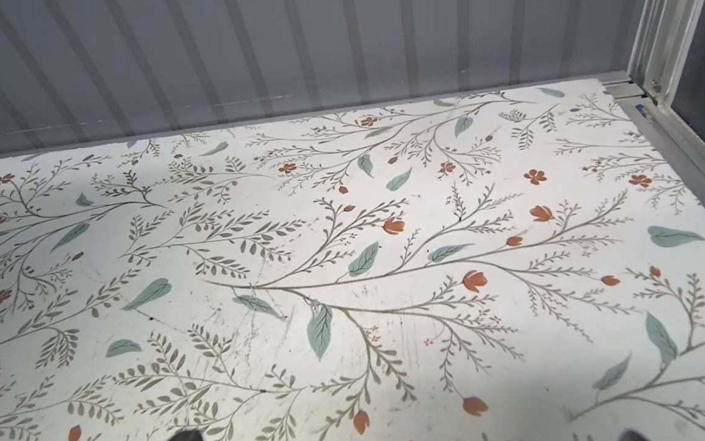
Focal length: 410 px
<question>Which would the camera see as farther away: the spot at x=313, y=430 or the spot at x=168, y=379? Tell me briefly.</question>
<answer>The spot at x=168, y=379 is the farther one.</answer>
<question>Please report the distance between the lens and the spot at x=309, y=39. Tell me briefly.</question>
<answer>Looks like 43.2 centimetres.</answer>
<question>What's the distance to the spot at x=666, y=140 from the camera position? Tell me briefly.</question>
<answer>Looks like 31.8 centimetres.</answer>
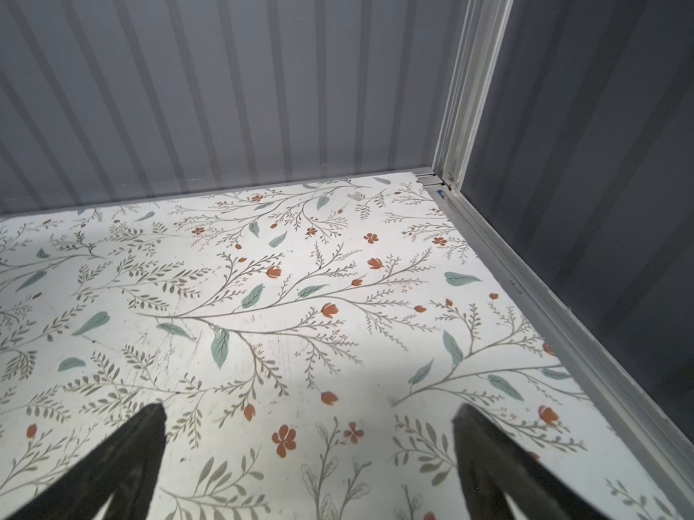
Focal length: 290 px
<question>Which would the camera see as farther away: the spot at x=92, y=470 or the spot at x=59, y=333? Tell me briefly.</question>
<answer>The spot at x=59, y=333 is the farther one.</answer>
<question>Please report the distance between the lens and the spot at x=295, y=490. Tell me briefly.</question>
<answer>Looks like 17.0 centimetres.</answer>
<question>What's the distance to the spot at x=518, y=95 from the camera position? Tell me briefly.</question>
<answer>Looks like 35.8 centimetres.</answer>
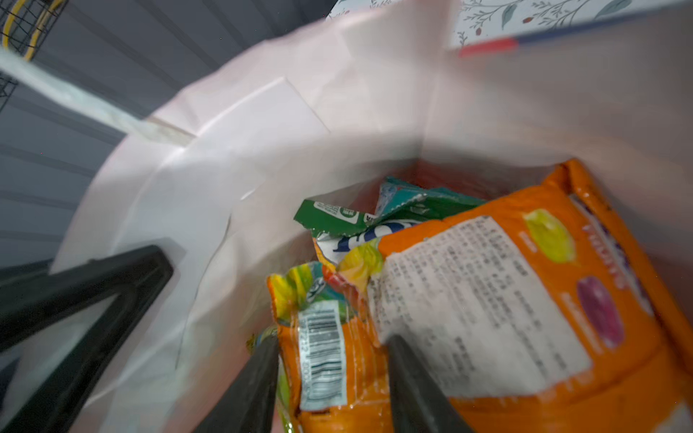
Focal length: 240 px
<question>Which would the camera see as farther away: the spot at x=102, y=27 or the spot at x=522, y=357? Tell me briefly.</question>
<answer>The spot at x=102, y=27 is the farther one.</answer>
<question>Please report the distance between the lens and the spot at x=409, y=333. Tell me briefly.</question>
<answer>Looks like 8.3 centimetres.</answer>
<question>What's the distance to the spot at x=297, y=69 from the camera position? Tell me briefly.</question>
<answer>Looks like 8.8 centimetres.</answer>
